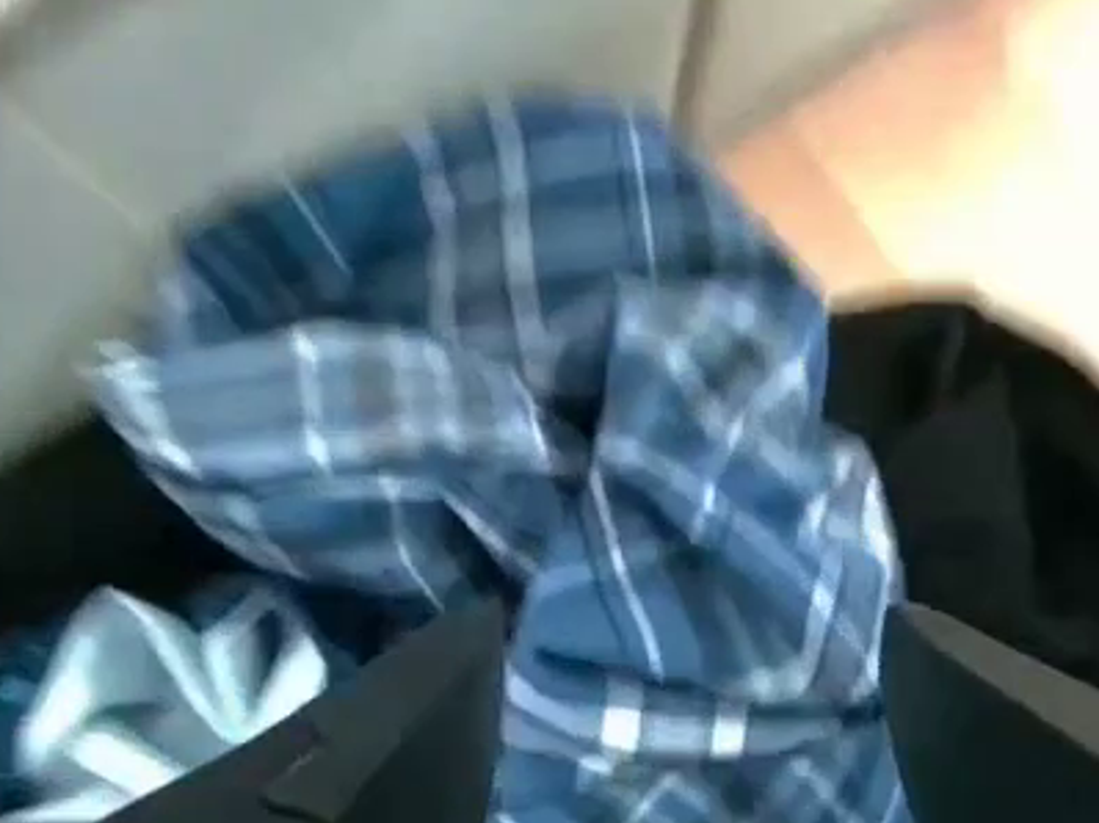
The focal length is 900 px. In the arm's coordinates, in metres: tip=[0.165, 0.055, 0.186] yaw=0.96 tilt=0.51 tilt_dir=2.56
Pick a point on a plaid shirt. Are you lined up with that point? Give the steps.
Plaid shirt: pixel (650, 490)
Spot straight below the gripper: (686, 638)
Gap right in the image ≈ -0.006 m
Gap up in the image ≈ 0.025 m
Image right, in the arm's axes = (cos(yaw), sin(yaw)) = (cos(0.96), sin(0.96)) = (0.574, 0.819)
Image up, in the arm's axes = (-sin(yaw), cos(yaw)) = (-0.819, 0.574)
Move = gap right × image right + gap up × image up = -0.006 × (0.574, 0.819) + 0.025 × (-0.819, 0.574) = (-0.024, 0.009) m
New position = tip + move = (0.165, 0.055) + (-0.024, 0.009) = (0.141, 0.064) m
Length of the move = √((-0.024)² + 0.009²) = 0.026 m
Lined up (within 0.02 m)? 0.026 ≥ 0.02, so no
